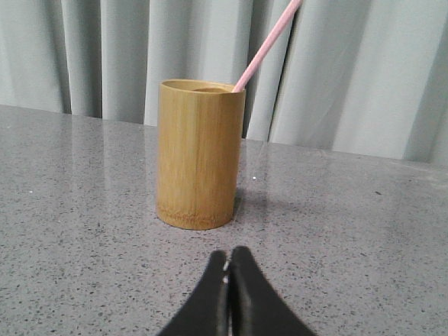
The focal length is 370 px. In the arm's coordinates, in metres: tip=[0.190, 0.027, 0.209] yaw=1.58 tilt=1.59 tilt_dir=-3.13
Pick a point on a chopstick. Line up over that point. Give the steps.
Chopstick: pixel (266, 44)
Spot straight below the gripper: below the picture
Error right in the picture ≈ 0.026 m
Error up in the picture ≈ 0.237 m
Picture right, in the arm's axes = (cos(yaw), sin(yaw)) = (cos(1.58), sin(1.58)) = (-0.009, 1.000)
Picture up, in the arm's axes = (-sin(yaw), cos(yaw)) = (-1.000, -0.009)
Move = error right × picture right + error up × picture up = 0.026 × (-0.009, 1.000) + 0.237 × (-1.000, -0.009) = (-0.237, 0.024) m
New position = tip + move = (0.190, 0.027) + (-0.237, 0.024) = (-0.047, 0.051) m
Length of the move = √((-0.237)² + 0.024²) = 0.238 m
Lined up to begin with (within 0.02 m)? 0.238 ≥ 0.02, so no
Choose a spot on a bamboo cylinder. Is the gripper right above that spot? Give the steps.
Bamboo cylinder: pixel (199, 154)
Spot straight below the gripper: below the picture
Error right in the picture ≈ -0.027 m
Error up in the picture ≈ 0.212 m
Picture right, in the arm's axes = (cos(yaw), sin(yaw)) = (cos(1.58), sin(1.58)) = (-0.009, 1.000)
Picture up, in the arm's axes = (-sin(yaw), cos(yaw)) = (-1.000, -0.009)
Move = error right × picture right + error up × picture up = -0.027 × (-0.009, 1.000) + 0.212 × (-1.000, -0.009) = (-0.212, -0.029) m
New position = tip + move = (0.190, 0.027) + (-0.212, -0.029) = (-0.022, -0.002) m
Length of the move = √((-0.212)² + (-0.029)²) = 0.214 m
Lined up (within 0.02 m)? 0.214 ≥ 0.02, so no
